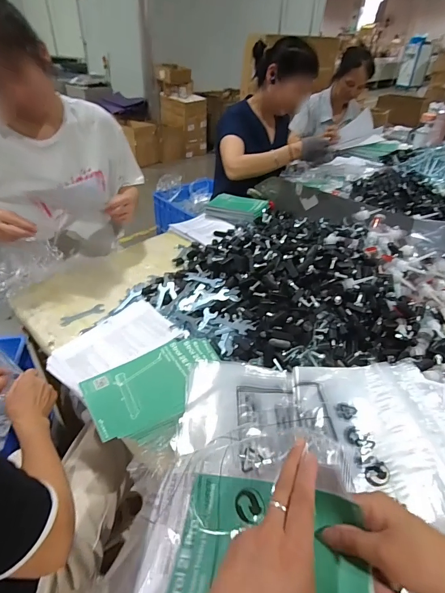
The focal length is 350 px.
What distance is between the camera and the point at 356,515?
1.009 feet

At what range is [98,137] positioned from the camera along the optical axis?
100.7cm

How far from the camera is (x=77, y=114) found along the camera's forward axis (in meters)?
0.988

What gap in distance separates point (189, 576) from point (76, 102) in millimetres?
1121

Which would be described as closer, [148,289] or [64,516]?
[64,516]

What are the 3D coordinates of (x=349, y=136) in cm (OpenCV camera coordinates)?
(61.6, -77.7, 171.0)

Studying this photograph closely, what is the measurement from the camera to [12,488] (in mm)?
469

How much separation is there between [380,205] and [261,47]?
0.783 metres

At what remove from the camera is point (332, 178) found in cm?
133.2

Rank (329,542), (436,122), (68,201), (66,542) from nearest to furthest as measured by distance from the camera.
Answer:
(329,542) → (66,542) → (68,201) → (436,122)

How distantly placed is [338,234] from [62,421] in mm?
759

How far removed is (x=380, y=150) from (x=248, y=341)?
4.980ft

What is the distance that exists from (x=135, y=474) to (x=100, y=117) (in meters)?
0.969

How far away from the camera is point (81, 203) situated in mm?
1066

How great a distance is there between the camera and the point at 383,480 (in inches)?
17.46

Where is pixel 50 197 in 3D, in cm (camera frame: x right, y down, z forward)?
(-49.2, -28.4, 101.0)

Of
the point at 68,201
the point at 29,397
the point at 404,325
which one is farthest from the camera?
the point at 68,201

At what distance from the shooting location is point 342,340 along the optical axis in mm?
653

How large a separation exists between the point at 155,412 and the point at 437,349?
53.3 centimetres

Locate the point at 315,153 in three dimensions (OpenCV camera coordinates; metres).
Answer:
(0.315, -0.487, 1.202)

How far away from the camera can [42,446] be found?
535mm

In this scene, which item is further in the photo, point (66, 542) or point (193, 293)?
point (193, 293)

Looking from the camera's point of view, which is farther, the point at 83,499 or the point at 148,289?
the point at 148,289
